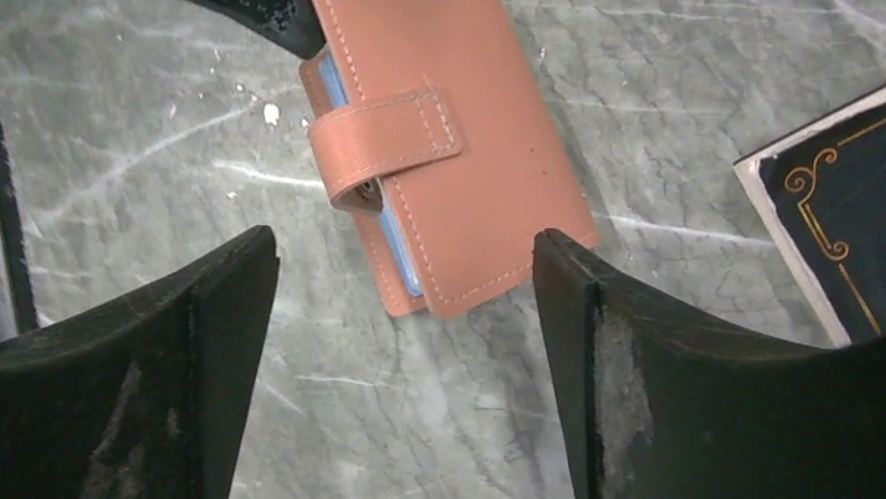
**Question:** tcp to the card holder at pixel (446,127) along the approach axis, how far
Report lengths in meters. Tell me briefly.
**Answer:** 0.034 m from the fingertips.

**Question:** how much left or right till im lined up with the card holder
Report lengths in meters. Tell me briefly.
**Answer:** Should be 0.009 m to the right.

